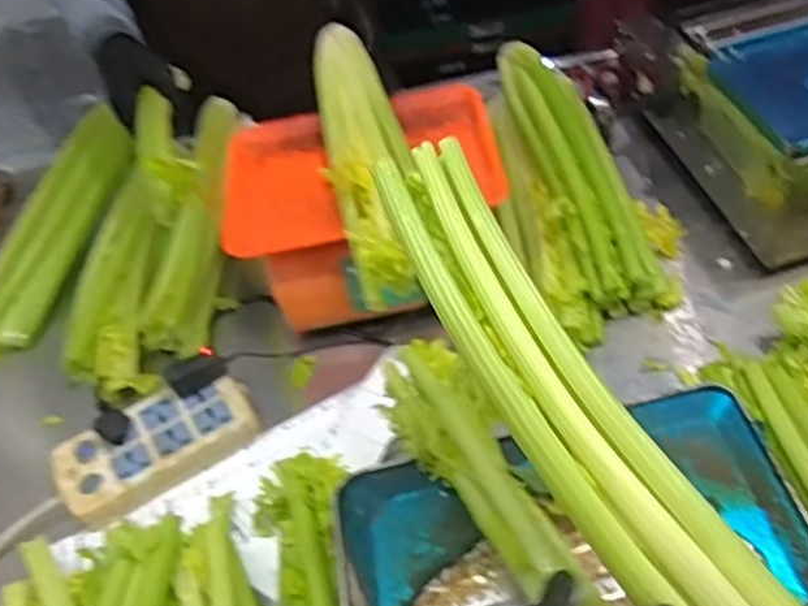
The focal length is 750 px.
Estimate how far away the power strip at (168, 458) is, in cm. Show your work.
Opposite edges: (59, 496), (247, 393)
Actual size ≈ 21.2 cm
Size in pixels = √((247 - 59)² + (496 - 393)²) = 214 px
Distance = focal length · actual size / size in pixels = 750 · 21.2 / 214 = 74.3 cm
